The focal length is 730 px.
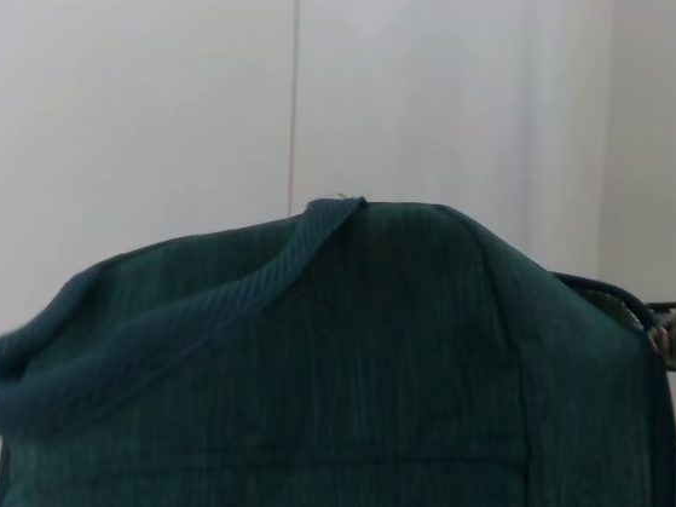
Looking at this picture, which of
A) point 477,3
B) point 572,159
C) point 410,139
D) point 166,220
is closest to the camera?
point 166,220

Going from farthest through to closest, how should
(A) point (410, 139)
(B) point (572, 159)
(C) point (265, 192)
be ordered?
1. (B) point (572, 159)
2. (A) point (410, 139)
3. (C) point (265, 192)

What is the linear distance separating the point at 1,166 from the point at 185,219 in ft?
0.486

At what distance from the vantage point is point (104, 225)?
0.498 meters

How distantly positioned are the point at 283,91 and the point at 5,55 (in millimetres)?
260

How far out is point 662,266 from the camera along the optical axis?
59.18 inches

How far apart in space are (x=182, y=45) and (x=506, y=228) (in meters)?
0.665

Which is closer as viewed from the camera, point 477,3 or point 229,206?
point 229,206

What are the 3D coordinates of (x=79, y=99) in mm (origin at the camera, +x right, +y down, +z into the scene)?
(-166, -98, 479)

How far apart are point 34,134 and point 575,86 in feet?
3.668

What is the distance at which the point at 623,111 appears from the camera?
155.5cm

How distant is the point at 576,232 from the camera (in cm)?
140.5

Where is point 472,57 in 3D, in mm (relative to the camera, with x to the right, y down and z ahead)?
(176, -257, 971)

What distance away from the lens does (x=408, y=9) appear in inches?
32.58

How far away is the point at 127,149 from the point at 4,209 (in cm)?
10.1

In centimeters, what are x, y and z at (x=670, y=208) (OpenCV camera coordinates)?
(67.3, -9.0, 149.9)

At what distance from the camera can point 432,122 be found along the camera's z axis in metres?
0.886

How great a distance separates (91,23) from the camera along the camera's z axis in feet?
1.592

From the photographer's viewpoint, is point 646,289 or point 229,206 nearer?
point 229,206

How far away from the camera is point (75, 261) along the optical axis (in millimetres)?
480

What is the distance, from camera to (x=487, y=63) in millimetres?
1014

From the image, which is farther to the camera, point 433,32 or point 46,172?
point 433,32

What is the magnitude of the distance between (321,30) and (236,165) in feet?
0.578
